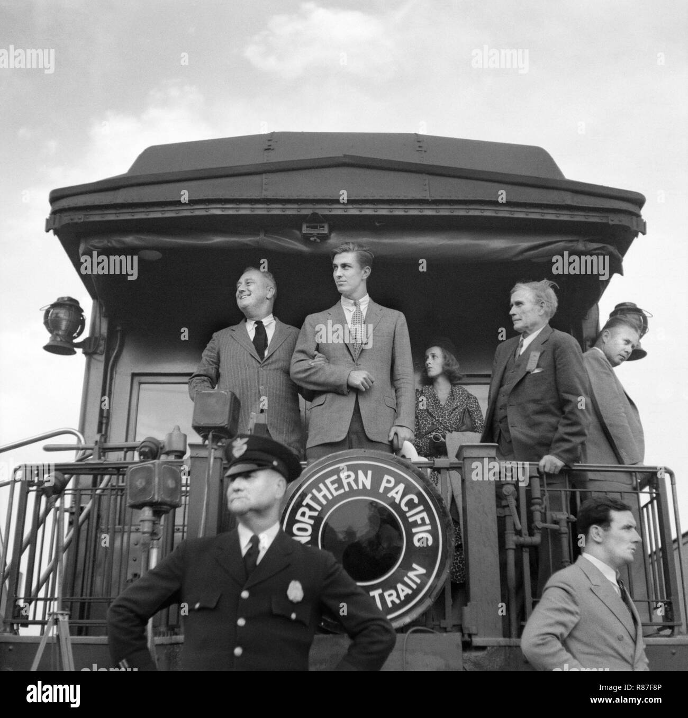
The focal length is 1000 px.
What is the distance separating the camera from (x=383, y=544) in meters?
5.79

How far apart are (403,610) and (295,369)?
71.9 inches

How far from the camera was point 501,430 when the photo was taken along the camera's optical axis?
260 inches

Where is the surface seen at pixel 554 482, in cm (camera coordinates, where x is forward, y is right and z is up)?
(623, 131, -77)

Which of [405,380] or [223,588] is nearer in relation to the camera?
[223,588]

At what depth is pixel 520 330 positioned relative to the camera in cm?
680

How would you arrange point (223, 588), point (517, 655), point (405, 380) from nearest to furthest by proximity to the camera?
1. point (223, 588)
2. point (517, 655)
3. point (405, 380)

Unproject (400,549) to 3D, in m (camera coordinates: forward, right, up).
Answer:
(5.79, 0.33, -1.10)

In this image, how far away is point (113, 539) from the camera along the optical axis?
644cm

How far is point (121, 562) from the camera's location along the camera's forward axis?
20.3ft

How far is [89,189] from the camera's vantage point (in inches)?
313

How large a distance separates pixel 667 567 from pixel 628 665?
4.61 feet

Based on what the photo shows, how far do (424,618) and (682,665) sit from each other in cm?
153

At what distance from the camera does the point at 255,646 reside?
4453 millimetres

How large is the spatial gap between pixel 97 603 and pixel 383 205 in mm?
3749

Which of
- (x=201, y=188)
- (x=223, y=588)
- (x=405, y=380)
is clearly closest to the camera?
(x=223, y=588)

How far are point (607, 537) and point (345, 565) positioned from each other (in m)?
1.46

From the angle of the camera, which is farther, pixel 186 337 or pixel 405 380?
pixel 186 337

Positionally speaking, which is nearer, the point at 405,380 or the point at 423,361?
the point at 405,380

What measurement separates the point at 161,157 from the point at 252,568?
573 cm

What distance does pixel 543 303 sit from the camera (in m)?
6.71

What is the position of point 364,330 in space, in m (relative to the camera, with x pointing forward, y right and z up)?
(6.86, 0.14, 0.19)
